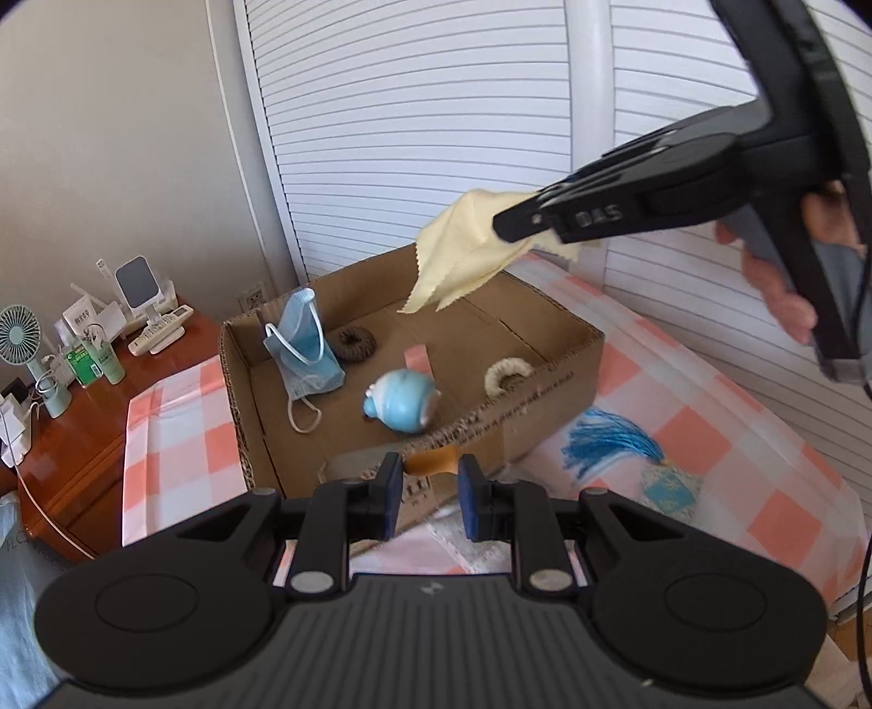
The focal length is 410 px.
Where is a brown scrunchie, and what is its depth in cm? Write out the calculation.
Position in the image: (355, 343)
Opposite edges: (333, 352), (374, 335)
Apparent span = √((374 - 333)² + (352 - 335)²) = 44 px
Real span ≈ 4.2 cm
Distance from the camera = focal length · real span / apparent span = 410 · 4.2 / 44 = 39.1 cm
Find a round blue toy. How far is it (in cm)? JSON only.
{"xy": [404, 400], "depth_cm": 27.7}
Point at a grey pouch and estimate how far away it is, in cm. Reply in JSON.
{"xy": [452, 545], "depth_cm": 23.9}
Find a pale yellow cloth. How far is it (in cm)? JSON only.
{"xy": [462, 257], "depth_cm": 22.1}
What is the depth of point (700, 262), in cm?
37.5
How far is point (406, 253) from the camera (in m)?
0.430
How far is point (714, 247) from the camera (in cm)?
35.3
